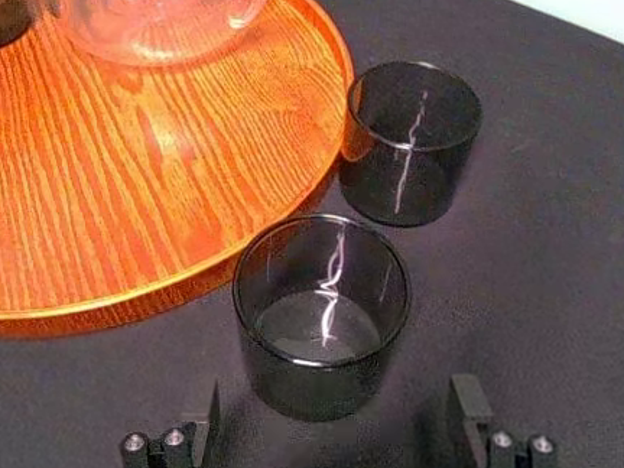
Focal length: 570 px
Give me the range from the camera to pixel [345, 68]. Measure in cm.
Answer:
~35.2 cm
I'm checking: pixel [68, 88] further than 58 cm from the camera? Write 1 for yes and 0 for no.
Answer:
0
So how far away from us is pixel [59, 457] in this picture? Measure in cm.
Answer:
~22.3 cm
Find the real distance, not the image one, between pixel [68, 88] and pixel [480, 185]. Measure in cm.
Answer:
~25.6 cm
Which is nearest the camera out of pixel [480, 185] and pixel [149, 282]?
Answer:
pixel [149, 282]
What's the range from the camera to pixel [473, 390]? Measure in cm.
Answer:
~17.0 cm
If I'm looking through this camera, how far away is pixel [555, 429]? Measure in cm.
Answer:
~23.5 cm
